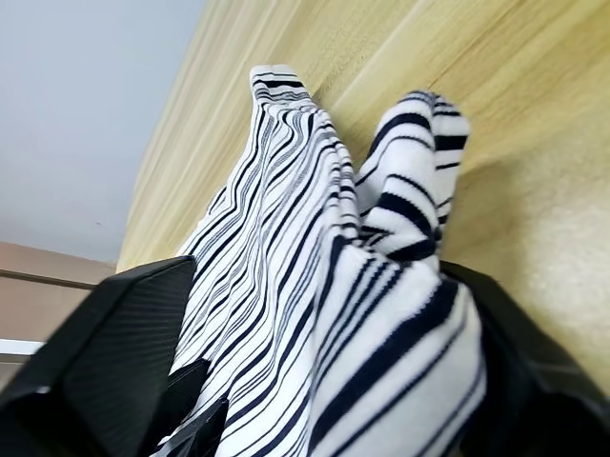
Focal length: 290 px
Question: Tell me the distance from the viewpoint to the spot at [302, 301]. Give it in cm.
Answer: 12 cm

Question: Say the depth of the spot at [486, 48]. Give it in cm.
Answer: 9 cm

Question: Distance between the spot at [510, 259] and the spot at [302, 301] please
Give it in cm.
Answer: 7 cm

Question: How far into the scene is the spot at [423, 139], counting from the camera, in cm?
Answer: 7 cm

Question: The spot at [519, 294] is how far from the spot at [575, 213], in cm?
Answer: 2 cm

